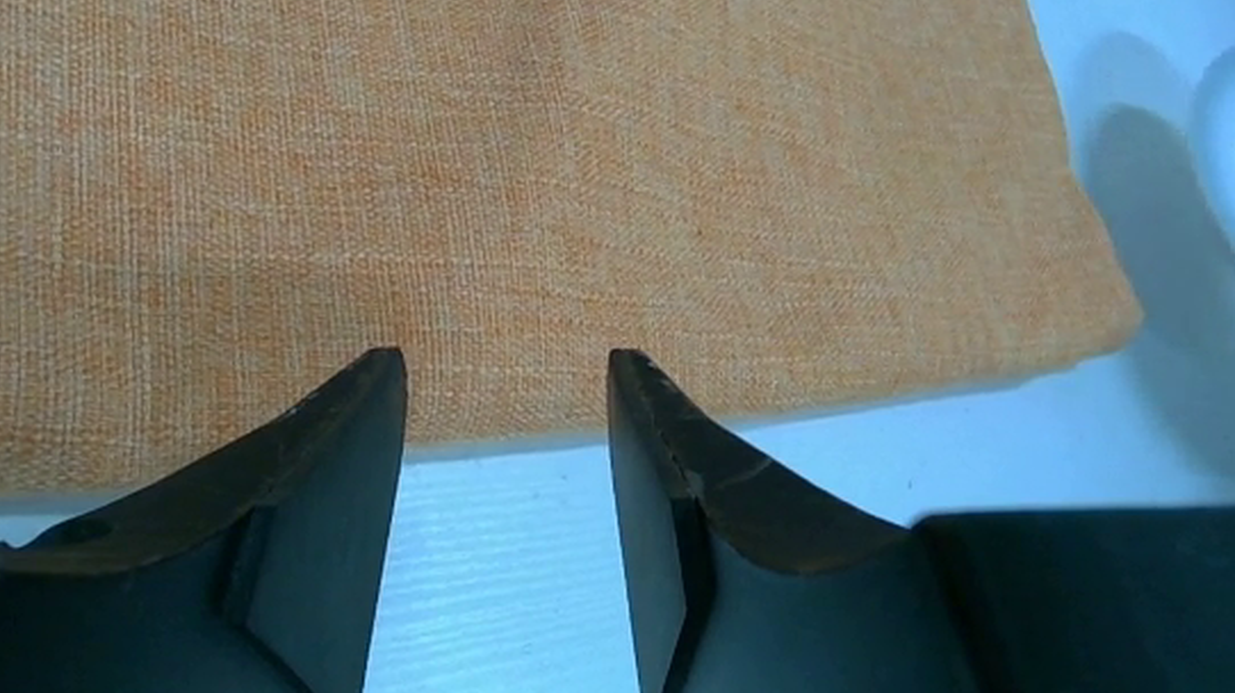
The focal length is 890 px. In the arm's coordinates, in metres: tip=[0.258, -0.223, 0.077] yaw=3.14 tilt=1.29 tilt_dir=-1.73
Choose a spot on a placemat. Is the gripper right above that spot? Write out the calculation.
Placemat: pixel (504, 44)
Where the gripper would land: (408, 422)
Error right in the picture ≈ 0.021 m
Error up in the picture ≈ 0.101 m
Picture right, in the arm's axes = (cos(yaw), sin(yaw)) = (cos(3.14), sin(3.14)) = (-1.000, 0.002)
Picture up, in the arm's axes = (-sin(yaw), cos(yaw)) = (-0.002, -1.000)
Move = error right * picture right + error up * picture up = 0.021 * (-1.000, 0.002) + 0.101 * (-0.002, -1.000) = (-0.021, -0.101) m
New position = tip + move = (0.258, -0.223) + (-0.021, -0.101) = (0.237, -0.324) m
Distance to move = sqrt((-0.021)^2 + (-0.101)^2) = 0.103 m
Lined up (within 0.02 m)? 0.103 >= 0.02, so no
